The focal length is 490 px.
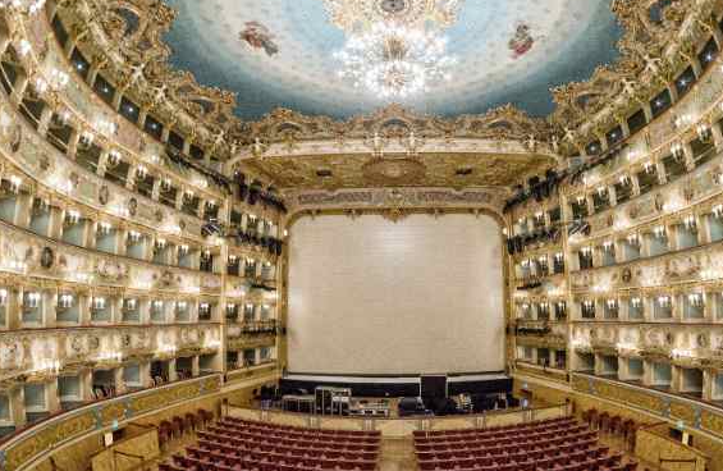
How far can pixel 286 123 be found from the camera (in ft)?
81.9

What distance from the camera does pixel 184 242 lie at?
23887mm

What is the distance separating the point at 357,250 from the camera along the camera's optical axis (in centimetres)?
3091

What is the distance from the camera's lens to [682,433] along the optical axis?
52.0 feet

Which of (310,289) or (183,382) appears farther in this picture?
(310,289)

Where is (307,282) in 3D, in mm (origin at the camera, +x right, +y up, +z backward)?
(-3331, -2941, -31029)

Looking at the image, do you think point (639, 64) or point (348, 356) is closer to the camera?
point (639, 64)

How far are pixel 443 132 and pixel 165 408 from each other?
58.7 feet

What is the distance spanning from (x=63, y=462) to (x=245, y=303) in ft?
45.6

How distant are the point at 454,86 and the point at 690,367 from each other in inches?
570

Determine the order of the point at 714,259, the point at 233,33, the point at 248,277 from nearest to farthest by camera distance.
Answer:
the point at 714,259 < the point at 233,33 < the point at 248,277

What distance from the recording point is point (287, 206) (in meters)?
31.8

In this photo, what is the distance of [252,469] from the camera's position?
47.7 feet

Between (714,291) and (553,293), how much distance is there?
34.1 feet

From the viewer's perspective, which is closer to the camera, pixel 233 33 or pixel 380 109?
pixel 233 33

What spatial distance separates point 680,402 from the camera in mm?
16034

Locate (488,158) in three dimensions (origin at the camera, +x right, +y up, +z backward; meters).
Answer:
(6.65, 4.04, -25.53)

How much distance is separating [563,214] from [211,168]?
1848 cm

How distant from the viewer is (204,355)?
25.5 metres

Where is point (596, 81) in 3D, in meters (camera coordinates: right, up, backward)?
(9.86, 6.44, -20.24)

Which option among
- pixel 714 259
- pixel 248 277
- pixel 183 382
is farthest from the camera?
pixel 248 277

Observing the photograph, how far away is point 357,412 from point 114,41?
19240 mm

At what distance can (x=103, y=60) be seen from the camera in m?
18.0
